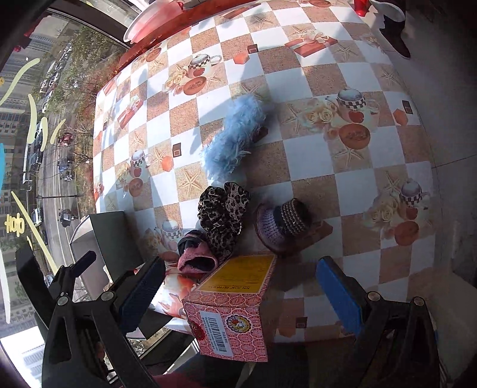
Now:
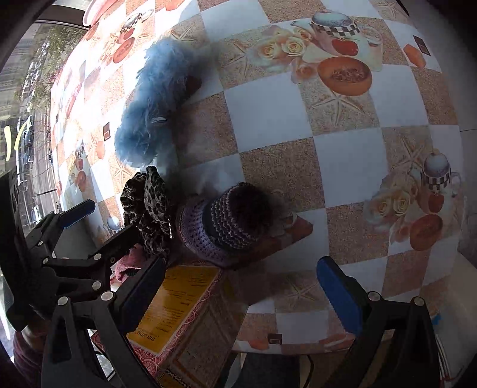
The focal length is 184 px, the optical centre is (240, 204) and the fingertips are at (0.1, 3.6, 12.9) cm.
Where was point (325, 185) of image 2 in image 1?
[340, 203]
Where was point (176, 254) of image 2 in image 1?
[236, 248]
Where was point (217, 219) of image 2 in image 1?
[286, 216]
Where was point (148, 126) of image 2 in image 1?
[237, 155]
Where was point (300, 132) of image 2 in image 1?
[327, 171]
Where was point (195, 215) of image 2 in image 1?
[266, 216]
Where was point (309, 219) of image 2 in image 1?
[330, 223]
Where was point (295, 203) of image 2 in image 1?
[323, 213]
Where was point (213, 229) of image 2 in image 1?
[282, 222]
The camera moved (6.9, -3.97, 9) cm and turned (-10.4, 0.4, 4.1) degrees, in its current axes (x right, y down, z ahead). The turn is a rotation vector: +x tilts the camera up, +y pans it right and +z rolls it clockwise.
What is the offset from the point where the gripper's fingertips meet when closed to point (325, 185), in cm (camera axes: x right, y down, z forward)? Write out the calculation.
In image 1: (340, 203)
Lens distortion: significant, but it mostly cancels in the depth
Corrected for the turn = (340, 203) rotated by (10.4, -0.4, -4.1) degrees = (339, 162)
Shift in y = 162 − 185 = -23 px
Pixels from centre = 162 − 204 = -42 px
Depth = (focal length × move down − pixels from centre × move ahead) ÷ shift = (184 × (-3.97) − (-42) × 9) ÷ (-23) = (-730.48 − (-378)) ÷ (-23) = -352.48 ÷ (-23) = 15.3 cm
Right of the camera ≈ 7.7 cm
Down from the camera ≈ -1.6 cm
Offset = (right, down, depth) − fingertips = (7.7, -1.6, 15.3) − (0.1, 3.6, 12.9) = (7.6, -5.2, 2.4) cm
Is that point where the fingertips would close? no
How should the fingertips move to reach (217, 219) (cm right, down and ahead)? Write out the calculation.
In image 1: (286, 216)
Lens distortion: small
Corrected for the turn = (286, 216) rotated by (10.4, -0.4, -4.1) degrees = (284, 179)
Shift in x = 284 − 217 = 67 px
Pixels from centre = 284 − 240 = 44 px
Depth = (focal length × move right − pixels from centre × move ahead) ÷ shift = (184 × 6.9 − 44 × 9) ÷ 67 = (1269.6 − 396) ÷ 67 = 873.6 ÷ 67 = 13.0 cm
Right of the camera = (x − centre x) × depth ÷ focal length = (217 − 240) × 13.0 ÷ 184 = -1.6 cm
Down from the camera = (y − centre y) × depth ÷ focal length = (219 − 204) × 13.0 ÷ 184 = 1.1 cm
Offset = (right, down, depth) − fingertips = (-1.6, 1.1, 13.0) − (0.1, 3.6, 12.9) = (-1.7, -2.5, 0.1) cm
Is that point where the fingertips would close? no
